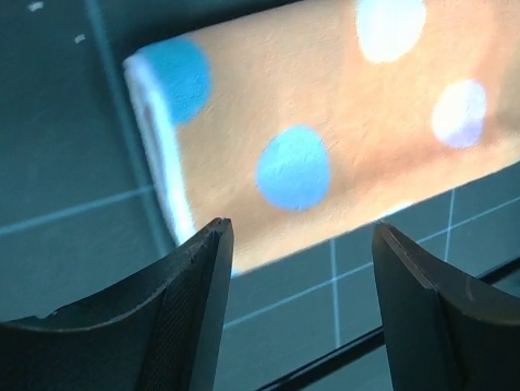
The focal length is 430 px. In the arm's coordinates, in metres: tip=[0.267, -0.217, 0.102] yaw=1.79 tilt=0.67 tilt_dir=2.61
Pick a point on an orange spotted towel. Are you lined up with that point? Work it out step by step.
Orange spotted towel: pixel (302, 120)
Spot straight below the gripper: (238, 168)
Gap right in the image ≈ 0.037 m
Gap up in the image ≈ 0.017 m
Image right, in the arm's axes = (cos(yaw), sin(yaw)) = (cos(1.79), sin(1.79)) = (-0.217, 0.976)
Image up, in the arm's axes = (-sin(yaw), cos(yaw)) = (-0.976, -0.217)
Move = gap right × image right + gap up × image up = 0.037 × (-0.217, 0.976) + 0.017 × (-0.976, -0.217) = (-0.025, 0.032) m
New position = tip + move = (0.267, -0.217) + (-0.025, 0.032) = (0.242, -0.185) m
Distance to move = √((-0.025)² + 0.032²) = 0.041 m
Lined up (within 0.02 m)? 0.041 ≥ 0.02, so no
